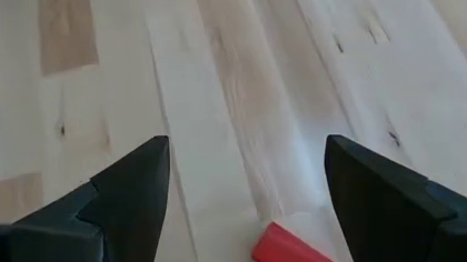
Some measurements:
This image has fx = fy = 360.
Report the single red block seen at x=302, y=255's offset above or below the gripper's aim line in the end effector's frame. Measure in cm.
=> Approximately 10.5cm down.
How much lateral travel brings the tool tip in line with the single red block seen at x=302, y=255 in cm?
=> Just about 4.2cm to the right.
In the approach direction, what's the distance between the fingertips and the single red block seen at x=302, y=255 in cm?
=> About 6.4cm.
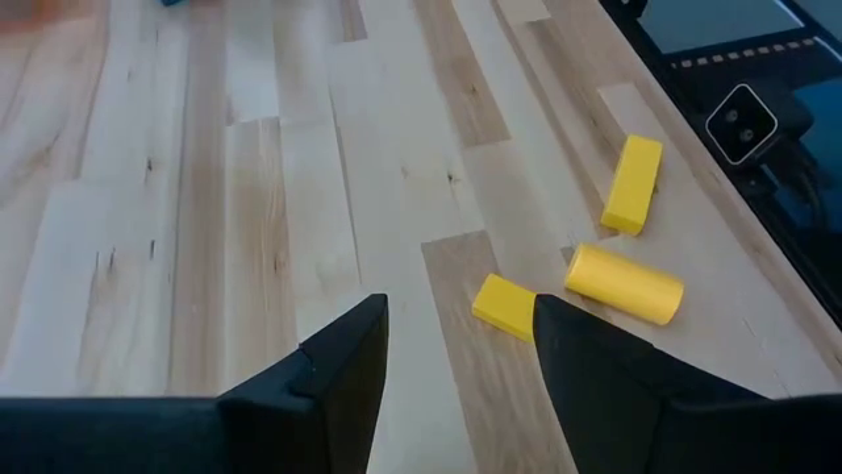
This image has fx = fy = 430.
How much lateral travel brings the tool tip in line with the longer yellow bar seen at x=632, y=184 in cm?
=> Just about 13.0cm to the right.
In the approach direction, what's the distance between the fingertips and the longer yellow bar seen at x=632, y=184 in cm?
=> About 18.9cm.
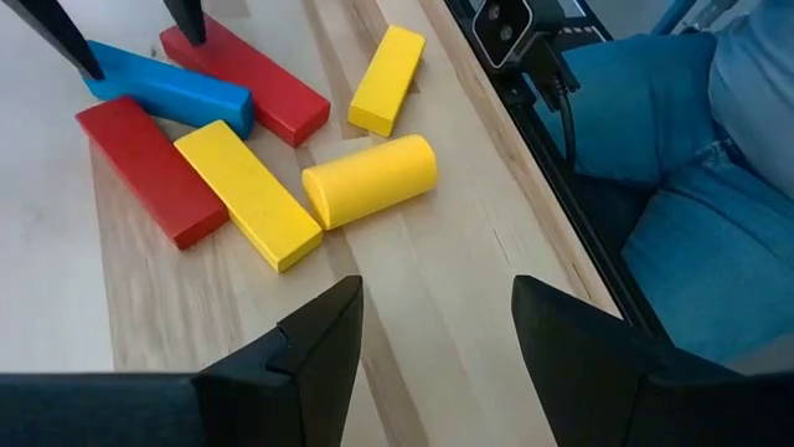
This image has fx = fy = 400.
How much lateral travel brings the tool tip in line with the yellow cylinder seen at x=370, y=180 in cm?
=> Just about 2.4cm to the left.
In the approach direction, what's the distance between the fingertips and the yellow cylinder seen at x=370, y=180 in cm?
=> About 8.2cm.
